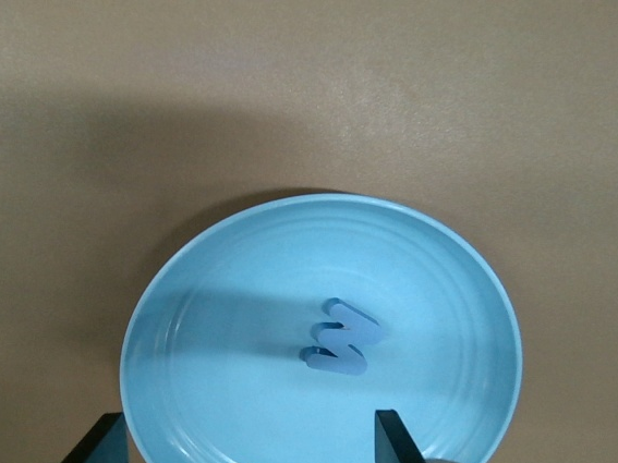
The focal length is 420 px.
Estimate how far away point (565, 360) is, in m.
0.231
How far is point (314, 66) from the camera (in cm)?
18.5
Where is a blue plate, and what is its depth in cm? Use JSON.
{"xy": [202, 426], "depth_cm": 23.1}
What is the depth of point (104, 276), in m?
0.211
